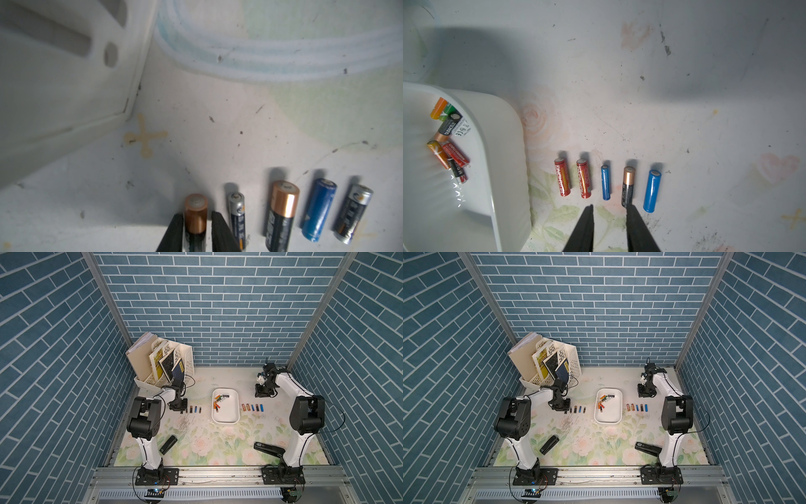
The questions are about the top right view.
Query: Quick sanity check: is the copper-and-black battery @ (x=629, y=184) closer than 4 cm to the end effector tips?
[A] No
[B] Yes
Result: A
